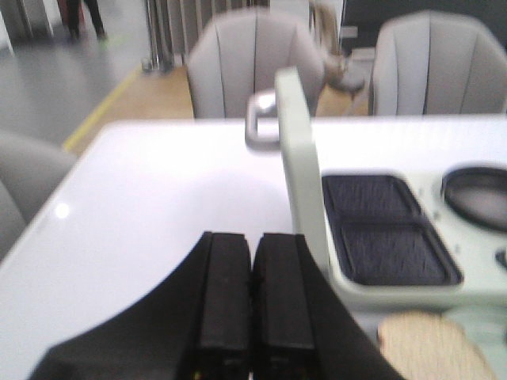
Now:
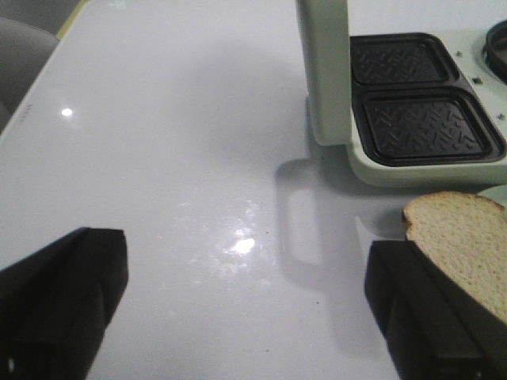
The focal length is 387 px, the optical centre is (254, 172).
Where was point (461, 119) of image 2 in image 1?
[424, 248]
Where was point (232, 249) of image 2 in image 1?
hidden
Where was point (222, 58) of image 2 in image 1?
[222, 182]
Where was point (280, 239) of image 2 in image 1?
hidden
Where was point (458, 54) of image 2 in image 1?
[420, 192]
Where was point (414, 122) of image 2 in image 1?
[385, 248]
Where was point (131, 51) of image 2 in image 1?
[143, 172]
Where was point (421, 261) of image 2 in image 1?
on the gripper
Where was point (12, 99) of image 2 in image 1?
[28, 209]
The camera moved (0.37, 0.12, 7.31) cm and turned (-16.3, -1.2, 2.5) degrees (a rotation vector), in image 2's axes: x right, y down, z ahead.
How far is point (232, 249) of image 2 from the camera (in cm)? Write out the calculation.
In image 1: hidden, so can't triangulate
Estimated depth ≈ 39.1 cm
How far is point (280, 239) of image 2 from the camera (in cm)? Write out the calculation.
In image 1: hidden, so can't triangulate
Estimated depth ≈ 39.6 cm
